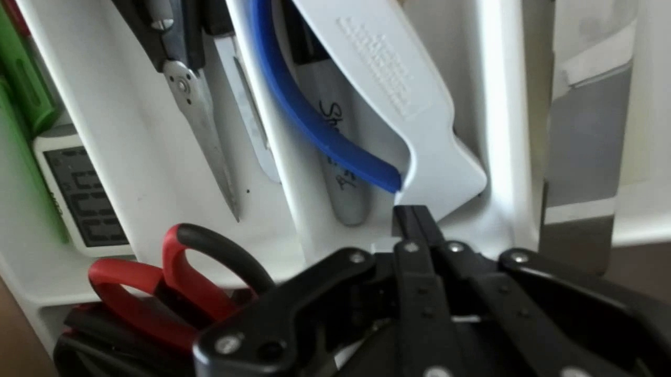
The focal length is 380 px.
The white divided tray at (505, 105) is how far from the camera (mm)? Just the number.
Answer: 145
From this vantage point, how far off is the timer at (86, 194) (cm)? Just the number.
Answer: 22.9
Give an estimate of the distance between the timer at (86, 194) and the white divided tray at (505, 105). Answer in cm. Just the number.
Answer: 23.1
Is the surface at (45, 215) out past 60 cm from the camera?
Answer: No.
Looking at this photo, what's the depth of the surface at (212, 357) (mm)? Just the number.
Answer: 80
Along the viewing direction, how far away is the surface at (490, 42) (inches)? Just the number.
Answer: 5.5
